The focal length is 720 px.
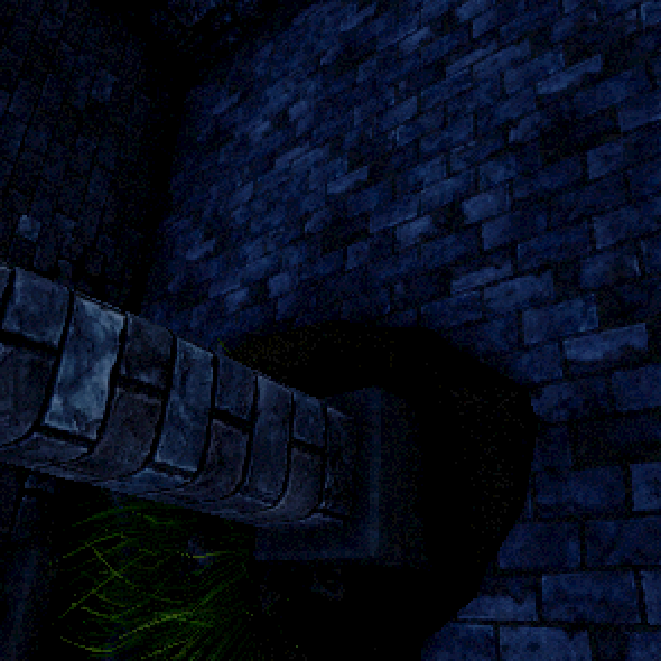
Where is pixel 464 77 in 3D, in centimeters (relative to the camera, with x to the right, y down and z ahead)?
(80, -152, 419)

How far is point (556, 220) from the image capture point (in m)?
3.41

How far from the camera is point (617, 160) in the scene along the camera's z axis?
10.8 feet

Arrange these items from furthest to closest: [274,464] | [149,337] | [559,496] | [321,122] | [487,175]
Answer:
[321,122]
[487,175]
[559,496]
[274,464]
[149,337]

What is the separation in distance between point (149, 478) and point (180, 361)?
395mm

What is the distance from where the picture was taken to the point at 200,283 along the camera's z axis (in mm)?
5349

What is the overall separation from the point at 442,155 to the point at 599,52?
3.16ft

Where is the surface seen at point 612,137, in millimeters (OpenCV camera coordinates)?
(1324, -921, 3357)

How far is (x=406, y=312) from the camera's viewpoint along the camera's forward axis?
12.6 feet

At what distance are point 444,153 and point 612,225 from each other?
1.19 meters

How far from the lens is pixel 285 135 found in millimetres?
5295

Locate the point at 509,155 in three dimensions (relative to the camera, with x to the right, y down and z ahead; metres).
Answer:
(0.94, -0.94, 3.74)

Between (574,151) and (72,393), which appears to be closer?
(72,393)

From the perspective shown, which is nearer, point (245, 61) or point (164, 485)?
point (164, 485)

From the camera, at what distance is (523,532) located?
9.88 ft

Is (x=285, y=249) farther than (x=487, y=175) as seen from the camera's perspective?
Yes

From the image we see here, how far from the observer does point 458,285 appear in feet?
12.1

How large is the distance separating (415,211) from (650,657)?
94.7 inches

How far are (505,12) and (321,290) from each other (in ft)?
6.51

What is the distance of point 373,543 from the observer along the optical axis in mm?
2883

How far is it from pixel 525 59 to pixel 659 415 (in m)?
2.14

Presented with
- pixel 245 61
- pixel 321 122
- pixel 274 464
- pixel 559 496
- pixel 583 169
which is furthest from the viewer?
pixel 245 61

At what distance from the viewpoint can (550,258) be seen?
132 inches
